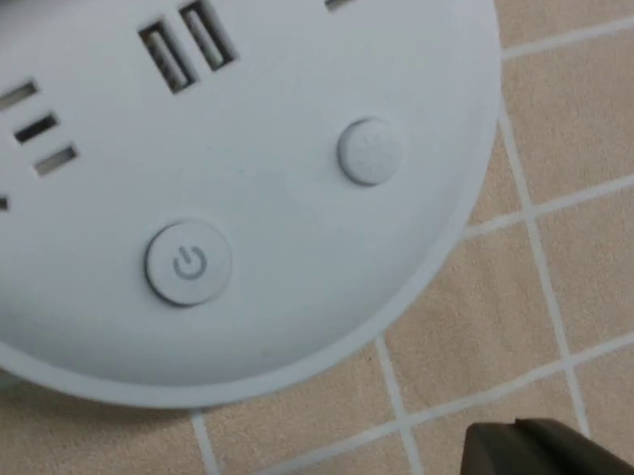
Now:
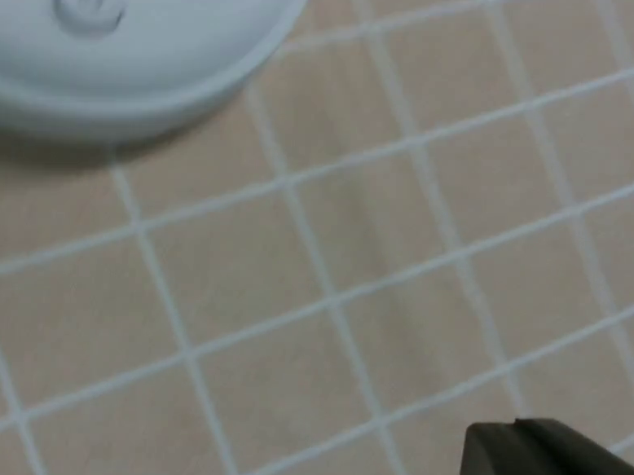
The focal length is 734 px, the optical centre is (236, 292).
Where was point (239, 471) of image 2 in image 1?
out of view
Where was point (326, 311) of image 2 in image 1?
out of view
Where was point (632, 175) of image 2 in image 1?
out of view
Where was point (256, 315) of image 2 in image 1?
out of view
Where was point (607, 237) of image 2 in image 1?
out of view
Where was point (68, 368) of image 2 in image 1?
out of view
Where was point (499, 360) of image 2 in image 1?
out of view
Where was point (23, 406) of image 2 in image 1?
out of view
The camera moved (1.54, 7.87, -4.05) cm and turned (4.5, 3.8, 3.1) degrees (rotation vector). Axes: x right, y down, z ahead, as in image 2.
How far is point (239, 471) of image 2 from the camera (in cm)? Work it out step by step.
In image 1: out of view, so can't triangulate
Estimated depth ≈ 20.5 cm
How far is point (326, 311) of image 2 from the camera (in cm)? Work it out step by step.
In image 1: out of view, so can't triangulate
Estimated depth ≈ 21.7 cm
